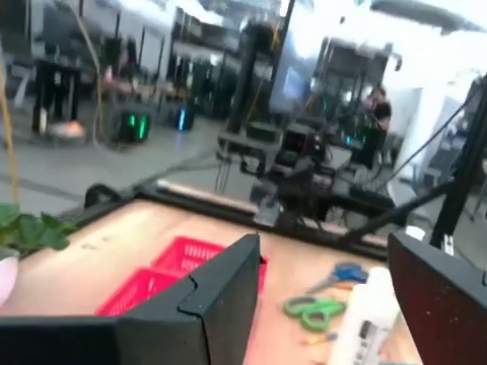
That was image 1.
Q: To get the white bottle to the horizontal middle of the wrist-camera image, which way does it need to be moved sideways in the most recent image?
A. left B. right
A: A
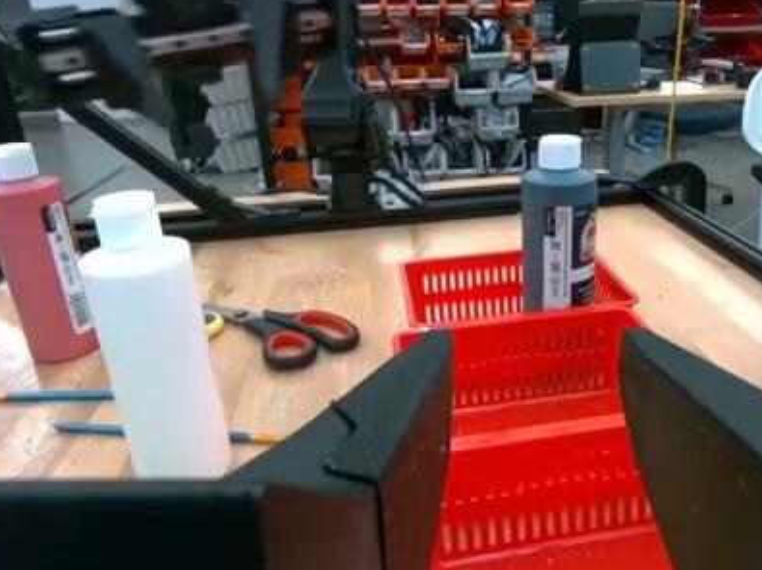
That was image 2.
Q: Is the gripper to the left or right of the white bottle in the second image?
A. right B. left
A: A
